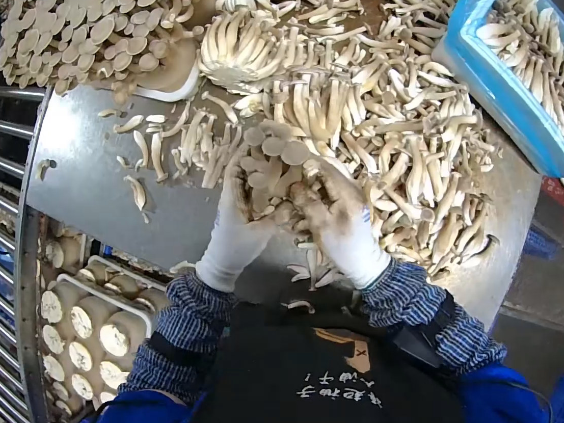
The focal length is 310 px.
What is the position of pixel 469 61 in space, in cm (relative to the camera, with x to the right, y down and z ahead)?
(33.1, -27.4, 43.6)

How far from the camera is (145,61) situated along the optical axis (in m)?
0.37

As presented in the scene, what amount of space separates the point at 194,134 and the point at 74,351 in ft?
2.68

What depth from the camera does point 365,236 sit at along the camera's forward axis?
339 millimetres

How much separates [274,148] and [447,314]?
0.29 meters

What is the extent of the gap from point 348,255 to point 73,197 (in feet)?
2.28

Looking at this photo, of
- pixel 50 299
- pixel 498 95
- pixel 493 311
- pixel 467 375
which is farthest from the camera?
pixel 50 299

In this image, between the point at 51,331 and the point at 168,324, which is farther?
the point at 51,331

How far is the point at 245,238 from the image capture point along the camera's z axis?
356 millimetres

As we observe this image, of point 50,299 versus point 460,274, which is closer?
point 460,274

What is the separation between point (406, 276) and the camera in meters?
0.34

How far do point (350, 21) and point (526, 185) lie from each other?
54.8 cm

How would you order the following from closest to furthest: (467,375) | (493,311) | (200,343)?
1. (467,375)
2. (200,343)
3. (493,311)

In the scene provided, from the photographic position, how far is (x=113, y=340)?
2.562 feet

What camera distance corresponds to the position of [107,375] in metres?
0.77

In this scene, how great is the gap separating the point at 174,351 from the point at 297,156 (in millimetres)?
289

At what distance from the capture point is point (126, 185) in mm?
643

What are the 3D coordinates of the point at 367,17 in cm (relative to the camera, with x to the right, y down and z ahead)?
(18.5, -43.0, 57.2)

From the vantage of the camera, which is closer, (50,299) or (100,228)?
(100,228)

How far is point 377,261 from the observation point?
0.35 m

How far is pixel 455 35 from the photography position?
42.1 cm

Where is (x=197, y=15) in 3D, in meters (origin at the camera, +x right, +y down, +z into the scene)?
(-0.157, -0.370, 0.487)

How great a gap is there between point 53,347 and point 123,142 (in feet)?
2.59
